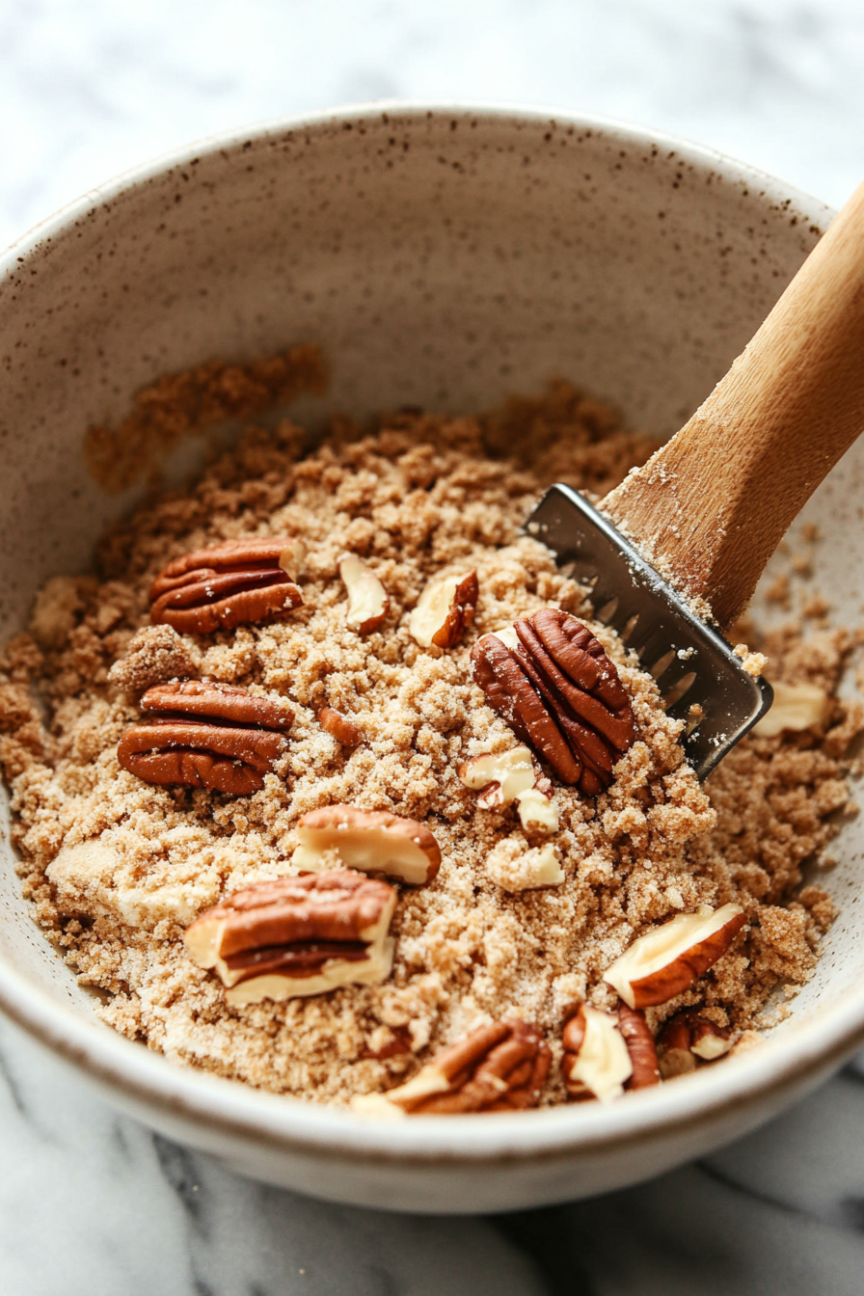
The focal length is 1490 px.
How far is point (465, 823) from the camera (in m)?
0.236
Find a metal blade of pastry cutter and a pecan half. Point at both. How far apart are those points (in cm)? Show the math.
Metal blade of pastry cutter: at (655, 628), depth ≈ 24.8 cm
Pecan half: at (298, 937), depth ≈ 21.4 cm
Offset in the image plane ≈ 7.2 cm
Depth offset = 24.8 − 21.4 = 3.4 cm
Total distance = √(offset in the image plane² + depth offset²) = √(7.2² + 3.4²) = 8.0 cm
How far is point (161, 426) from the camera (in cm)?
28.1
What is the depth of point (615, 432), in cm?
29.7
